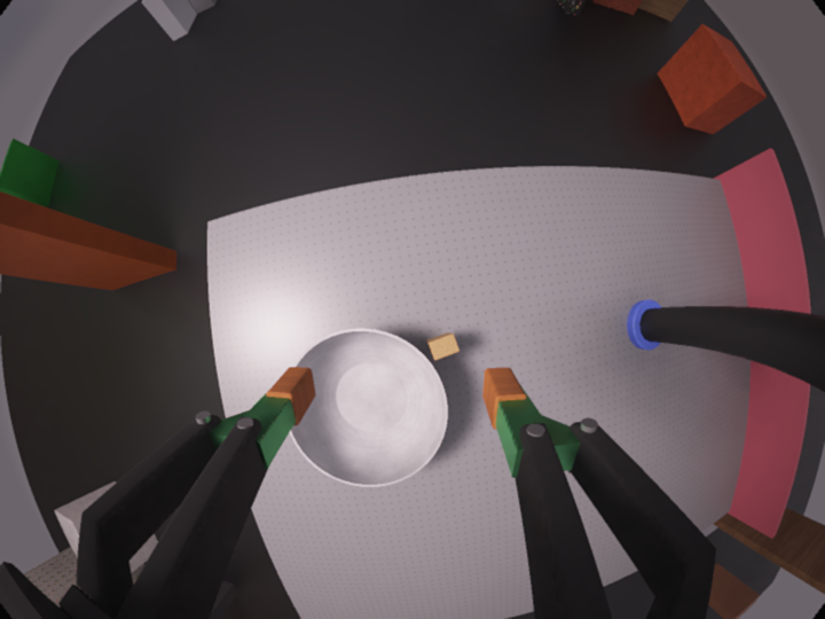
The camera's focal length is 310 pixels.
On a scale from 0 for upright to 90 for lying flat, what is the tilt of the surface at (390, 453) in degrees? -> 42
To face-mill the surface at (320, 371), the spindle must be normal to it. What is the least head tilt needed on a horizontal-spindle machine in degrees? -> 43
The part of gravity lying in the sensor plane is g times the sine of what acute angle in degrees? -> 3
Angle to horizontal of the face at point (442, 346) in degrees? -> 1
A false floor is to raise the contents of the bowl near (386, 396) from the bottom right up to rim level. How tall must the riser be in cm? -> 8.2
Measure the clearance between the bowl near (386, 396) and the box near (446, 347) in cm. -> 0.6
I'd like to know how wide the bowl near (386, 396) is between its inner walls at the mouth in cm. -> 21.1
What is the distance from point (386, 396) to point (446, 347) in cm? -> 13.5
